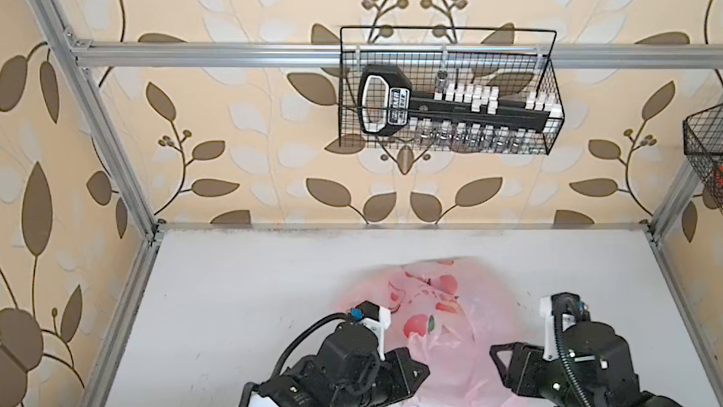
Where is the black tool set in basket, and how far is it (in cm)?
(388, 104), 86.0 cm
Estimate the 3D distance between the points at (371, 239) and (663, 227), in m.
0.673
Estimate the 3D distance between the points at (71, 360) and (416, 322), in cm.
63.5
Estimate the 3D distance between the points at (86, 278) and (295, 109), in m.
0.516
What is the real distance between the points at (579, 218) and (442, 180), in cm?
34.5
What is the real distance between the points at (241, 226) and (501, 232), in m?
0.605
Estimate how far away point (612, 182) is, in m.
1.173
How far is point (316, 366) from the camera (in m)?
0.640
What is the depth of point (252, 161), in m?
1.132
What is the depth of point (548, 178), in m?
1.172
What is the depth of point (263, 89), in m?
1.009
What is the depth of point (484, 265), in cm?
121.1
